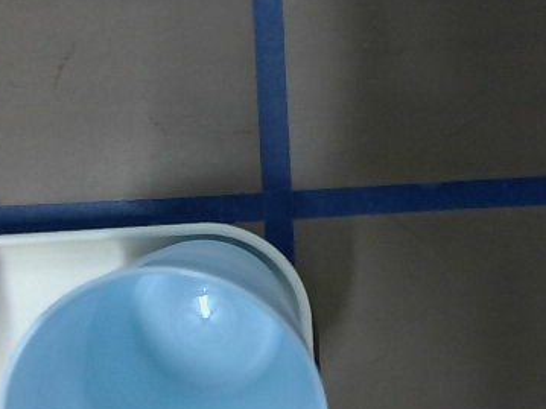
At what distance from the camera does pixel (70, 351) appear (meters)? 0.200
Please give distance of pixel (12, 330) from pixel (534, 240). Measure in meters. 0.183
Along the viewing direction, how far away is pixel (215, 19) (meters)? 0.232
